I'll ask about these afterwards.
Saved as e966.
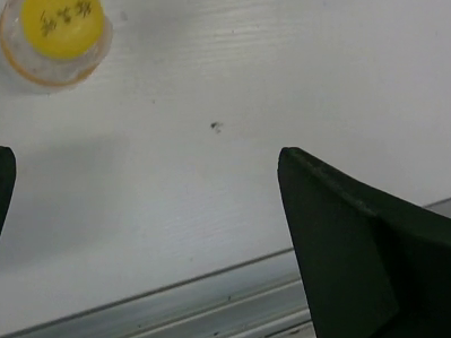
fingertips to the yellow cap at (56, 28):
6.1 cm
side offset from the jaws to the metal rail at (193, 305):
3.1 cm right
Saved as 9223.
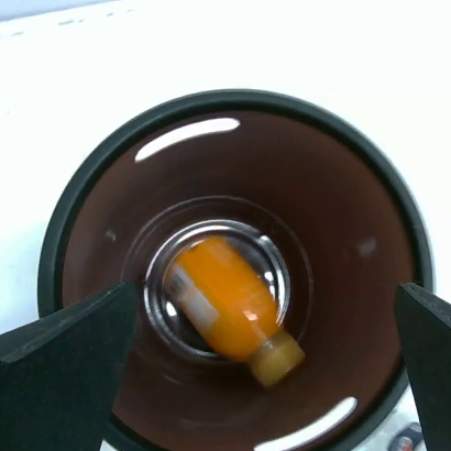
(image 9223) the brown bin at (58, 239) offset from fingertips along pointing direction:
4.2 cm
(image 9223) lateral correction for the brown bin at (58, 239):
left
